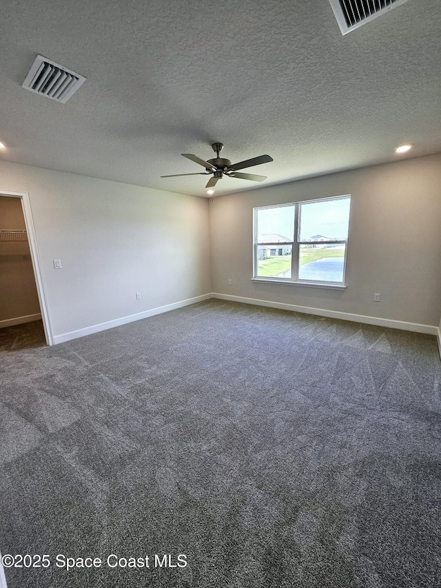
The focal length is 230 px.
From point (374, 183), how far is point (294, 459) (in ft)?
12.9

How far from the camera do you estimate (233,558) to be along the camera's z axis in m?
1.07

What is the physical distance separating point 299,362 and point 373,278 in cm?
215

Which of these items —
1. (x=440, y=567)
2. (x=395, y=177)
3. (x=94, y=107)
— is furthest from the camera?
(x=395, y=177)

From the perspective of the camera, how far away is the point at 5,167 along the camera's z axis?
9.73ft

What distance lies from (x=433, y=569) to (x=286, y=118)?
3085 mm

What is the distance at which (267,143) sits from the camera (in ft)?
8.82

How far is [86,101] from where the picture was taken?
1.80 m

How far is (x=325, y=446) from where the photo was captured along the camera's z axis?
167cm

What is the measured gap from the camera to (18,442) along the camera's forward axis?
5.83 feet

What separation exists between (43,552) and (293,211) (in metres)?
4.95

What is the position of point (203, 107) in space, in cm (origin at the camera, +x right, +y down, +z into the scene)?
(-14, -155, 193)

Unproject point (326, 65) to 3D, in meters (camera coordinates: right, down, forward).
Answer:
(0.69, -1.50, 1.52)

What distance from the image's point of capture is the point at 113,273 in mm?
4156

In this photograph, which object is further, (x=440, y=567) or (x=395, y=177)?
(x=395, y=177)

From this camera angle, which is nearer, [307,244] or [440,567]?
[440,567]

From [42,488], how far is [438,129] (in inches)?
180

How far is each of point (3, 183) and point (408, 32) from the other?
418 centimetres

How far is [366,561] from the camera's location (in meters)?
1.05

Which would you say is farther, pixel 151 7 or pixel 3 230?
pixel 3 230

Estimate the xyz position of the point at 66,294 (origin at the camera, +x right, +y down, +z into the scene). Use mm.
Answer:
(-2407, 0, 3629)

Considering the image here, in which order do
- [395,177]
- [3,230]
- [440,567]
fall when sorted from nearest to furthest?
[440,567]
[395,177]
[3,230]

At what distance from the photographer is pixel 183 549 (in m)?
1.11
